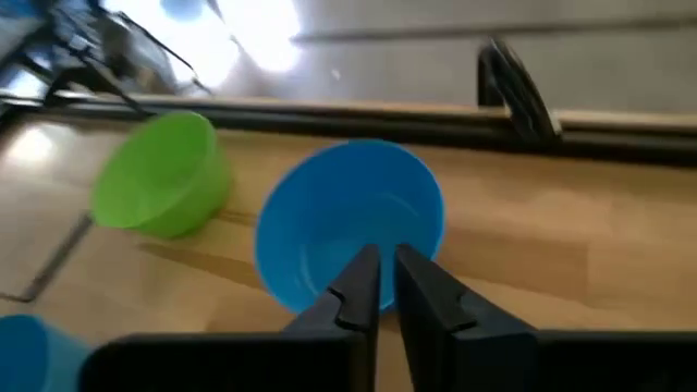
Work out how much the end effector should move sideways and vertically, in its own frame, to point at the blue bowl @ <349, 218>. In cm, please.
1.5 centimeters left, 4.8 centimeters down.
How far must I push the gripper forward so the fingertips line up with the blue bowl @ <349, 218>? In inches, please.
5.5 inches.
